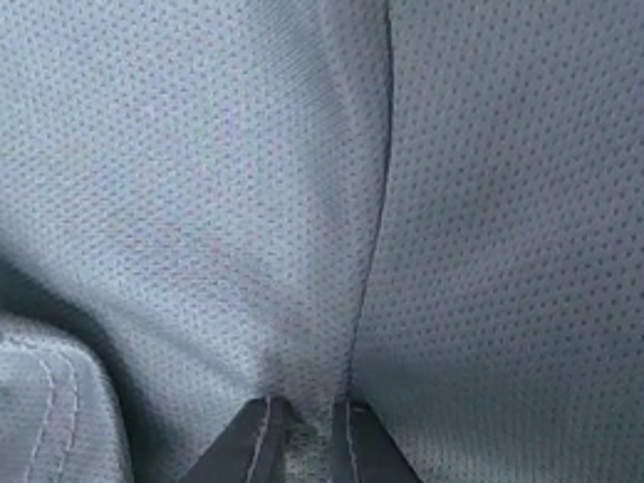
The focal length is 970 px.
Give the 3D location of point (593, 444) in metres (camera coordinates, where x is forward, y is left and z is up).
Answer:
(0.130, -0.037, -0.028)

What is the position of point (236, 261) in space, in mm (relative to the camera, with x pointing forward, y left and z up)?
(140, 12, -3)

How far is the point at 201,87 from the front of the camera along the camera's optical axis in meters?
0.13

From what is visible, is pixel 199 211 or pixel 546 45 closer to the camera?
pixel 546 45

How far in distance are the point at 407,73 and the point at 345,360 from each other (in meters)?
0.04

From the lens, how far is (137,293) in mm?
148

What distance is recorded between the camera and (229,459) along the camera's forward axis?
4.33 inches

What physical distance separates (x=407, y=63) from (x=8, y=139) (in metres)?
0.06

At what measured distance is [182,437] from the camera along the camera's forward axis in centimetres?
16.2

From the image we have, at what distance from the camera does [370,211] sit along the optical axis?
13.1cm

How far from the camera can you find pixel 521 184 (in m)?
0.12

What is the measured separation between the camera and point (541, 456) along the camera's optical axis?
0.14 metres

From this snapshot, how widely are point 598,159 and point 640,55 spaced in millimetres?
13

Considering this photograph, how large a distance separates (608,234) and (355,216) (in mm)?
33

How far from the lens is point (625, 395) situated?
0.12 metres

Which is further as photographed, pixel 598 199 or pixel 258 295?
pixel 258 295

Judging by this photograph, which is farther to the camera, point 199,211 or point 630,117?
point 199,211

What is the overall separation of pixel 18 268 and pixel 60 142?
1.01 inches

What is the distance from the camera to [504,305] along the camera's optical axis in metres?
0.13

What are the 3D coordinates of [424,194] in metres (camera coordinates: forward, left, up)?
(0.127, -0.013, 0.006)
